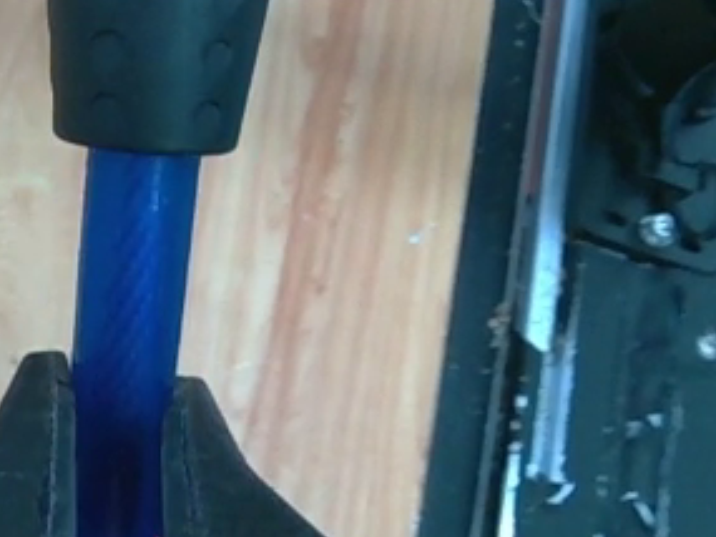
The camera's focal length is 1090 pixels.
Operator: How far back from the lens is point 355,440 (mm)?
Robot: 408 millimeters.
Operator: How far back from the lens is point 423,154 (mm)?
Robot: 461 millimeters.
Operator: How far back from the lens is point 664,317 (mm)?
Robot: 478 millimeters.
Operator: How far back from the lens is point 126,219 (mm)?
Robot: 114 millimeters.
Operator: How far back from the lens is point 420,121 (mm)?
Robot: 466 millimeters.
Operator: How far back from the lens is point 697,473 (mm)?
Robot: 458 millimeters.
